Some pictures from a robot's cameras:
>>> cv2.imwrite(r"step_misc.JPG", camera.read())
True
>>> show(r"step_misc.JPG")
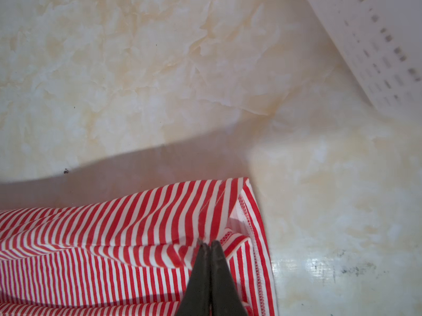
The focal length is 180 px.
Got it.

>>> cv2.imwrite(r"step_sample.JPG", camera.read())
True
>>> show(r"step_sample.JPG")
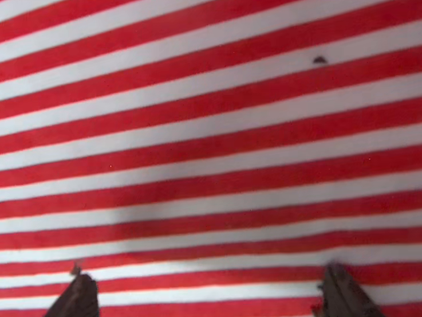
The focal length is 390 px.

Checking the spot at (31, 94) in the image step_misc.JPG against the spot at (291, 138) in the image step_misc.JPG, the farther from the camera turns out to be the spot at (31, 94) in the image step_misc.JPG.
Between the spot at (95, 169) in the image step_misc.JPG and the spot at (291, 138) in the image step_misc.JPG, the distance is 0.228 m.
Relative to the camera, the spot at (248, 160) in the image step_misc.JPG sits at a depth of 0.175 m.
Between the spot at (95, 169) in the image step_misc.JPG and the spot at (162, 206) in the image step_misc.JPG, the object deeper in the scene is the spot at (95, 169) in the image step_misc.JPG.
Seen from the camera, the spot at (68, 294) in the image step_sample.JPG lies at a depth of 0.093 m.
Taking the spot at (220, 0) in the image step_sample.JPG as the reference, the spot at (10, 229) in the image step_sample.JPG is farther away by 0.046 m.
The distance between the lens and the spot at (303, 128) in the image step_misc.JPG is 0.161 m.
